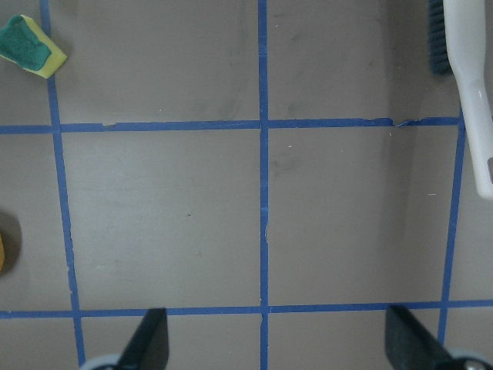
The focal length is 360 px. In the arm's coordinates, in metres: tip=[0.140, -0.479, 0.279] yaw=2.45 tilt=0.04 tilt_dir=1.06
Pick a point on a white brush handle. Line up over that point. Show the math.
White brush handle: pixel (464, 15)
Spot straight below the gripper: (257, 202)
Offset right in the picture ≈ 0.208 m
Offset up in the picture ≈ 0.198 m
Picture right, in the arm's axes = (cos(yaw), sin(yaw)) = (cos(2.45), sin(2.45)) = (-0.770, 0.638)
Picture up, in the arm's axes = (-sin(yaw), cos(yaw)) = (-0.638, -0.770)
Move = offset right · picture right + offset up · picture up = 0.208 · (-0.770, 0.638) + 0.198 · (-0.638, -0.770) = (-0.286, -0.020) m
Goal = tip + move = (0.140, -0.479) + (-0.286, -0.020) = (-0.146, -0.499) m
Length of the move = √((-0.286)² + (-0.020)²) = 0.287 m
Lined up already (within 0.02 m)? 0.287 ≥ 0.02, so no
